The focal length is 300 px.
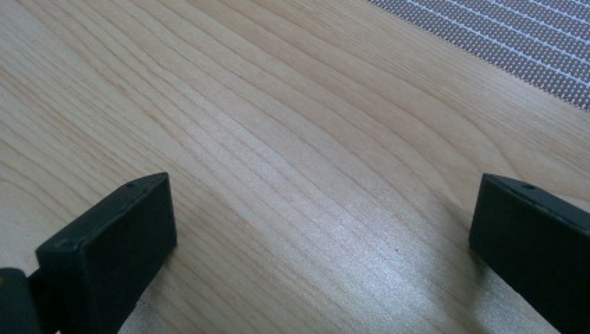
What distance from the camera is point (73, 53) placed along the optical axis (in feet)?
0.433

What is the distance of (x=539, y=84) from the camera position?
0.123 meters

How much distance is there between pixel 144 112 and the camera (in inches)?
4.63

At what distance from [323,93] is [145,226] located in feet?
0.270

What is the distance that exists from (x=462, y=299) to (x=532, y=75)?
99mm

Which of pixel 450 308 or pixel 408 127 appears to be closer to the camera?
pixel 450 308

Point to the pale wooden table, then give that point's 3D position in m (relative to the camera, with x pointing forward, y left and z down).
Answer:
(292, 139), at (0.112, 0.001, -0.010)

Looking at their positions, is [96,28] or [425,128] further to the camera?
[96,28]

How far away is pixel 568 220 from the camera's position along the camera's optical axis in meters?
0.060

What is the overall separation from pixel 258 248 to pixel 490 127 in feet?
0.319

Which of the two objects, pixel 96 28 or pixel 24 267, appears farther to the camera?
pixel 96 28

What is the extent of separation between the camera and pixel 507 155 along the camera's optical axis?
10.9cm

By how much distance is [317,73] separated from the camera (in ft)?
0.415

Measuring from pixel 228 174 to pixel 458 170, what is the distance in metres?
0.081

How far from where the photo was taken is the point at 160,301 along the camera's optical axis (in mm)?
87

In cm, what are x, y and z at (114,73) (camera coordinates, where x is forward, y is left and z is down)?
(12.7, 7.6, -3.9)

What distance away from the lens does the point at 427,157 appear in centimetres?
10.9

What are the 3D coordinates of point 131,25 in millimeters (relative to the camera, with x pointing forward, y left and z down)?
(140, 76, -66)
